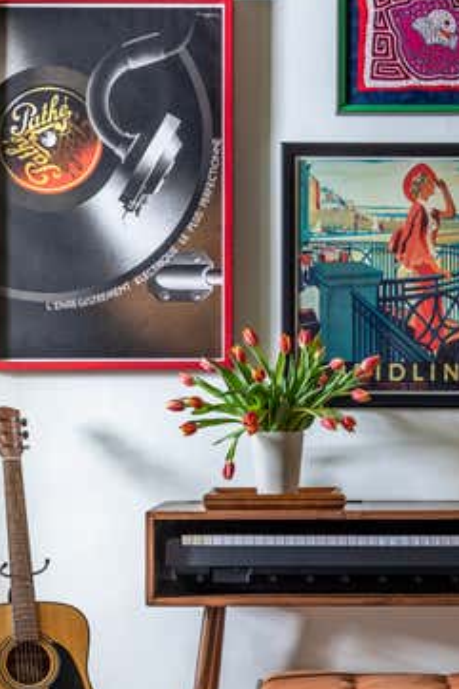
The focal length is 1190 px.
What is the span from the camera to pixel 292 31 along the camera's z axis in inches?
120

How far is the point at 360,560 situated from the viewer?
252 centimetres

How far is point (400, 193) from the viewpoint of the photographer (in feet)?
9.83

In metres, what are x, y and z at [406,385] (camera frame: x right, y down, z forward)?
(0.45, 0.10, 2.98)

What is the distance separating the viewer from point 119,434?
301 centimetres

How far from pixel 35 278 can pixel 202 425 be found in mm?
593

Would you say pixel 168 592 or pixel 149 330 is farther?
pixel 149 330

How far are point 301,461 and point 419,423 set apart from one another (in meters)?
0.34

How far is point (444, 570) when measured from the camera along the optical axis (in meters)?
2.52

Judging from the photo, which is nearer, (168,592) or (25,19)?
(168,592)

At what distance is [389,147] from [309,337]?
54 centimetres

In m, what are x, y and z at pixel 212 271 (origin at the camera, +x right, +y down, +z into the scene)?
(-0.04, -0.18, 2.99)

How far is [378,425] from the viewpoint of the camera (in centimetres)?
299

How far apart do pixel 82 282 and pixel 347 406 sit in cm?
74

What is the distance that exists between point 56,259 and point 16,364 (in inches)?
11.1

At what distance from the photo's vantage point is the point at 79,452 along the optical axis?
3.01 metres

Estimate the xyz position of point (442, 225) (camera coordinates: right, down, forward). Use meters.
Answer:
(0.54, -0.30, 2.99)

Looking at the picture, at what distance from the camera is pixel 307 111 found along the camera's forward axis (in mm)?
3029

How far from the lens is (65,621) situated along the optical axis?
105 inches

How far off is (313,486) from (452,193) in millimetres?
819
